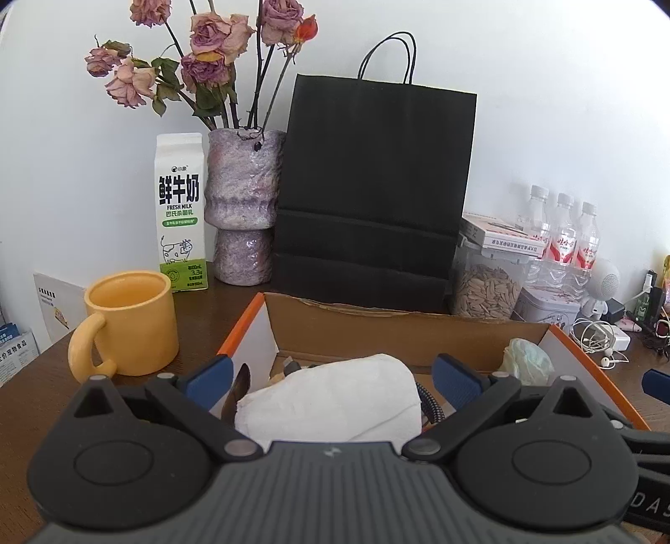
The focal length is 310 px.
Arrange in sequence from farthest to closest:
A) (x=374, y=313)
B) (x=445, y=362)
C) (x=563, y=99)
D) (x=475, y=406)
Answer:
(x=563, y=99) > (x=374, y=313) > (x=445, y=362) > (x=475, y=406)

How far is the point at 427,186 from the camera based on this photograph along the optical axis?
15.28 inches

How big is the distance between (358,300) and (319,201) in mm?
153

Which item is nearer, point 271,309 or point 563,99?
point 271,309

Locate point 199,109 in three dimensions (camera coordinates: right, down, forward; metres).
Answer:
(-0.196, -0.249, 0.379)

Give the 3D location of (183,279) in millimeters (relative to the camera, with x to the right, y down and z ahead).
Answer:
(-223, 0, 429)

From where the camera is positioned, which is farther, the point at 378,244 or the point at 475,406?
the point at 378,244

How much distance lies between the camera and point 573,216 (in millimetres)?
442

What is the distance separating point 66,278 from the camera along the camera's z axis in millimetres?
687

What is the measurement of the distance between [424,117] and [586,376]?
1.188 feet

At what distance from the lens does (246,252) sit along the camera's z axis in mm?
465

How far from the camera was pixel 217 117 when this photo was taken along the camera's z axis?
44.4 centimetres

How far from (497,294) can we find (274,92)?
1.572 feet

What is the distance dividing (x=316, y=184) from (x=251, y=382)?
0.280 metres

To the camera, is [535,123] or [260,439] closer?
[260,439]

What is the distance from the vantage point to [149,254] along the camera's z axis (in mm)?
609

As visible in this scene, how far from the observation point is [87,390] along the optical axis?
0.069 m

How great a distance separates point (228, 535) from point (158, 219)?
43.2 centimetres

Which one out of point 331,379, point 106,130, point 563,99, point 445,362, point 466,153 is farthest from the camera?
point 106,130

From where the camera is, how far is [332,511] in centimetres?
4.2

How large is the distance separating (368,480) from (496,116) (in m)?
0.569

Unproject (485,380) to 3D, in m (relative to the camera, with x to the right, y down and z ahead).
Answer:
(0.053, 0.035, 0.096)

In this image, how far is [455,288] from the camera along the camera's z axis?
1.460 feet
